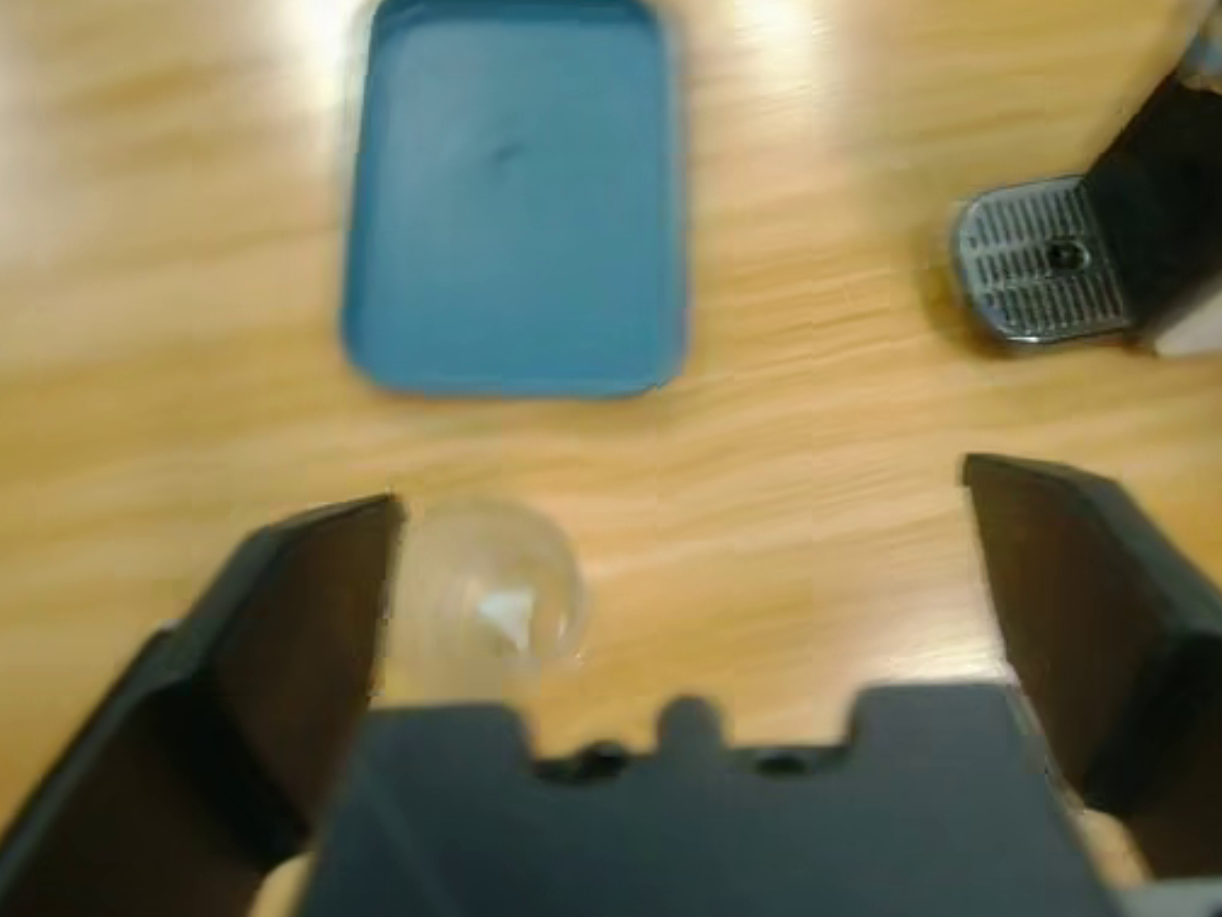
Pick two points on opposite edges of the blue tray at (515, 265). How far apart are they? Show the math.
True size: about 17.0 cm
Opposite edges: (355, 191), (682, 191)
Apparent size = 682 - 355 = 327 px
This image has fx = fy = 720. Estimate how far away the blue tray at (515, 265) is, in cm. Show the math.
Depth = focal length * true size / apparent size = 720 * 17.0 / 327 = 37.4 cm
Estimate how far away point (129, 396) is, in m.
0.351
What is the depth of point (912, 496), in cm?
35.5
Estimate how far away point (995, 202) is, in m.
0.354
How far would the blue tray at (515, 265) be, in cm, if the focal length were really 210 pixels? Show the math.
Depth = focal length * true size / apparent size = 210 * 17.0 / 327 = 10.9 cm
